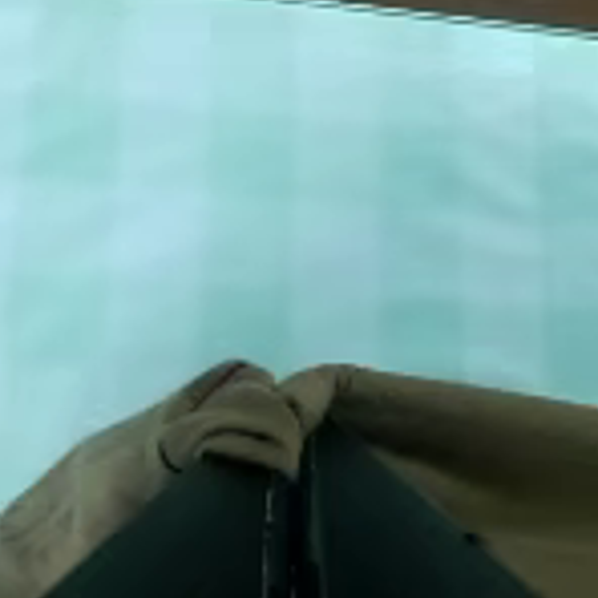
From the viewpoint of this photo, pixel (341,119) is 0.453 meters away.
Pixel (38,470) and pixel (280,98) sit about 0.197 meters from each other.
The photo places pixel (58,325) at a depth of 0.408 meters.
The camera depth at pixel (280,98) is 0.450 meters.
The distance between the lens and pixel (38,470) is 0.392 meters.
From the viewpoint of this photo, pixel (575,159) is 0.467 meters away.
